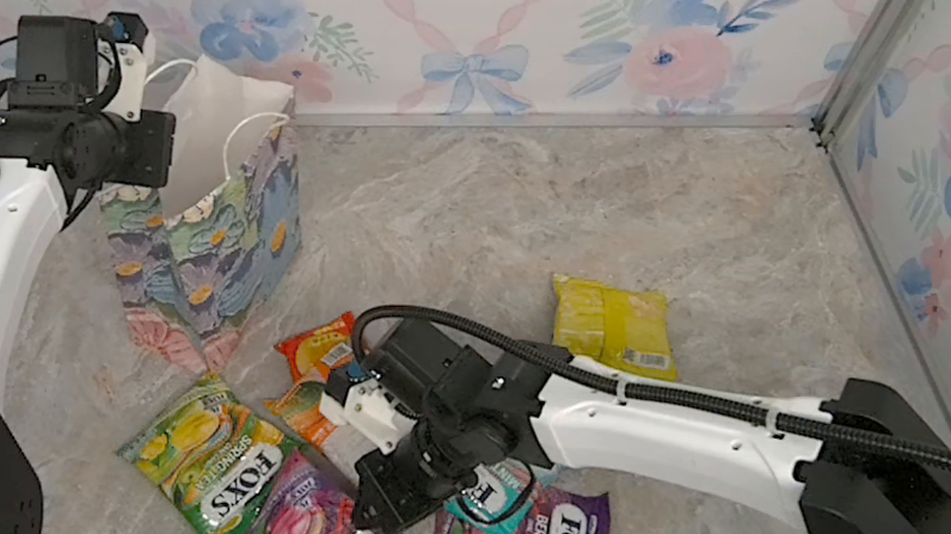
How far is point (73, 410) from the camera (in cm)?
96.0
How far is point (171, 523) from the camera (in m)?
0.880
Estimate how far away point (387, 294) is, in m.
1.056
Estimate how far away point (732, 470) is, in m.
0.512
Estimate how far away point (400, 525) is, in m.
0.716
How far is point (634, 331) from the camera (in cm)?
97.9
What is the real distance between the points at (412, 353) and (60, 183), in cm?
28.3
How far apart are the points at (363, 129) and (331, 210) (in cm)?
14.8
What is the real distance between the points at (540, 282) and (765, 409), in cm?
55.1
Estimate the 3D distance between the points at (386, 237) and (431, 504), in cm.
42.6
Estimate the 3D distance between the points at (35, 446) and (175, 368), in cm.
16.3
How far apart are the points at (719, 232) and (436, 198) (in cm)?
35.6
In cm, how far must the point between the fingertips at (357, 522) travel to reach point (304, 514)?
5.0
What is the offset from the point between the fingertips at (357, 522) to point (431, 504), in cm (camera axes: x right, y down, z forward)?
6.1, -4.0, -7.2
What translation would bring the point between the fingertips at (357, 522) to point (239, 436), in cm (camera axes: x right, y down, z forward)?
-12.0, -5.6, 9.2
